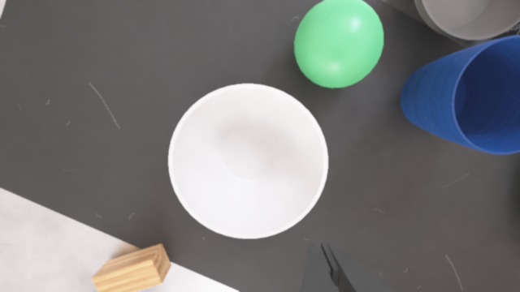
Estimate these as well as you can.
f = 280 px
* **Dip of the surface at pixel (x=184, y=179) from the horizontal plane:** 67°
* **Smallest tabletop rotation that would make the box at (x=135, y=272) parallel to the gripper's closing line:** 18°
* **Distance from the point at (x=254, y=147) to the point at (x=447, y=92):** 13.3 centimetres
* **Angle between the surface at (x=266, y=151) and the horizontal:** 0°
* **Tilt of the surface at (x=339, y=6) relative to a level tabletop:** 41°
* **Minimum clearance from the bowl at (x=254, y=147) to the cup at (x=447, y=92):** 6.7 centimetres
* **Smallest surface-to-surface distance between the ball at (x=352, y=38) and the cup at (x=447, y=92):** 3.4 centimetres
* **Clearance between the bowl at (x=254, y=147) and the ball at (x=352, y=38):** 2.0 centimetres
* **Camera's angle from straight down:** 10°
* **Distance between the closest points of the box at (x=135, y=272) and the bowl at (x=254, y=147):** 6.1 centimetres
